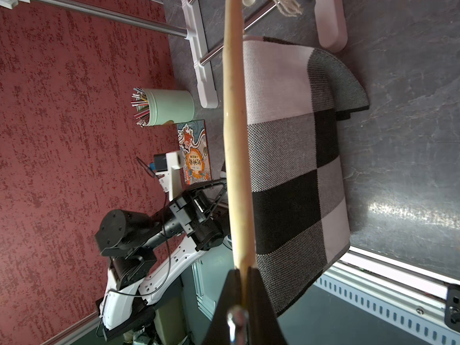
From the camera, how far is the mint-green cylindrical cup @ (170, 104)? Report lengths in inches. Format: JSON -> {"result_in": 25.3}
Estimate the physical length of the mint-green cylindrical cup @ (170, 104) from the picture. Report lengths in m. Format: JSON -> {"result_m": 0.149}
